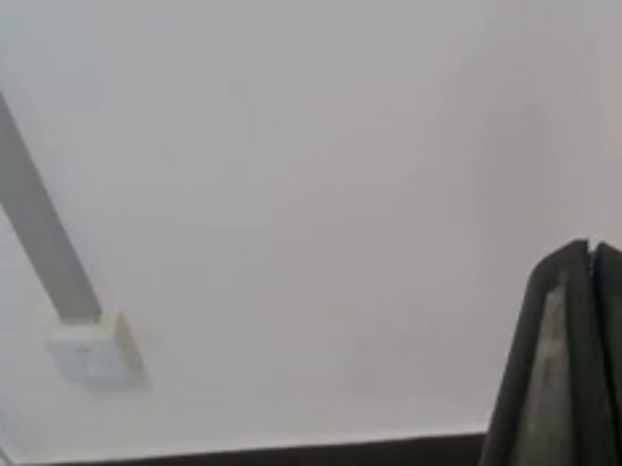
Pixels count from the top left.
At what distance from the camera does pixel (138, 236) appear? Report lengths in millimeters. 958 mm
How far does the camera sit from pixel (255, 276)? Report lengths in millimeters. 980 mm
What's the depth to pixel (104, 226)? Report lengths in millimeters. 954 mm
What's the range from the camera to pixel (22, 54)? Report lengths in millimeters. 845 mm
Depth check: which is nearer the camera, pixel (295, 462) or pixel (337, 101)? Pixel (337, 101)
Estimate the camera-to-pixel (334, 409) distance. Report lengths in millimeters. 1113 mm
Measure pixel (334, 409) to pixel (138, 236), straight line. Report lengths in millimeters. 334 mm
